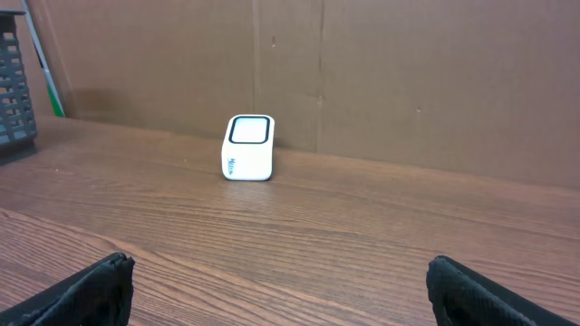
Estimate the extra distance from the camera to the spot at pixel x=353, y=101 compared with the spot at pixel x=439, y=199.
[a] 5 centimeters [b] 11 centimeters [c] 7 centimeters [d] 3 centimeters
[b]

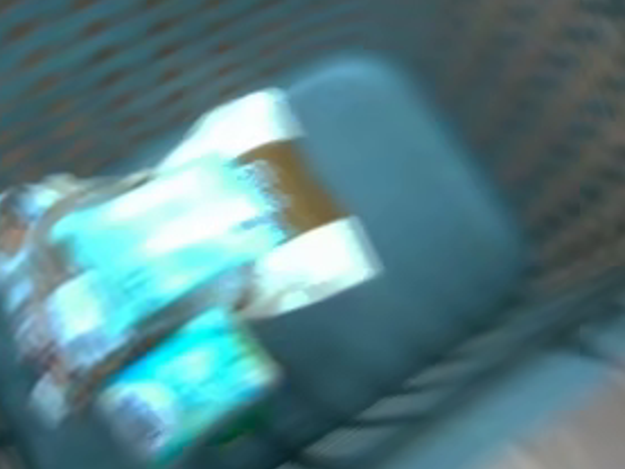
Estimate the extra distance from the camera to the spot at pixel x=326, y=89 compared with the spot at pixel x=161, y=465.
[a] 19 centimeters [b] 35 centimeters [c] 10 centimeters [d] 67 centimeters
[c]

